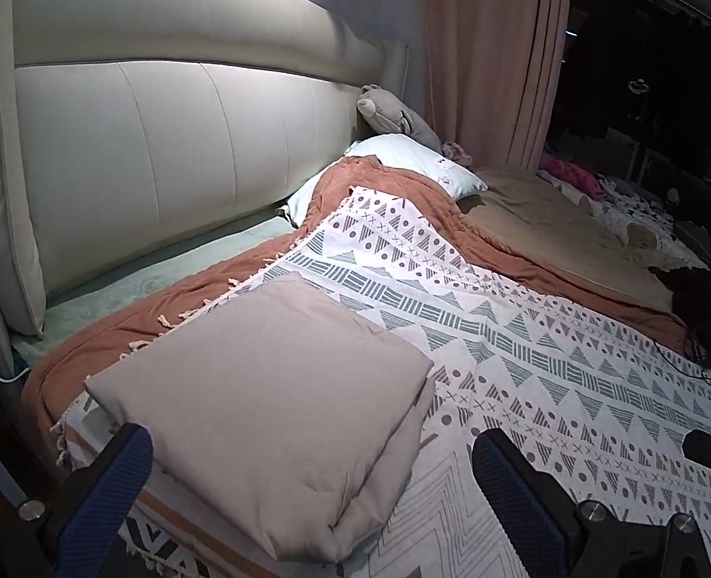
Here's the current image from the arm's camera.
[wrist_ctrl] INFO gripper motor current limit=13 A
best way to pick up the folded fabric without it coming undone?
Slide a finger under all the layers at a folded edge, pinch them together and lift slowly.
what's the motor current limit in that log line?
13 A
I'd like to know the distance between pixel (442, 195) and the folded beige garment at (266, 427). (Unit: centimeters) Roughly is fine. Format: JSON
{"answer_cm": 90}
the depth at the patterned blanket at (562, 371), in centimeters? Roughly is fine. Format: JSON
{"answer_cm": 67}
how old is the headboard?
Can't tell from a photo.
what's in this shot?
A bed with a padded headboard, layered covers, a folded piece of cloth on top and a plush toy by the pillow, with gripper fingers at the bottom edge.
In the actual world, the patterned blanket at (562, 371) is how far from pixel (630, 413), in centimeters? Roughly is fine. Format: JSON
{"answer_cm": 17}
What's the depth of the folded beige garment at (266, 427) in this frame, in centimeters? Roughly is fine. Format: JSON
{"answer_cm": 36}
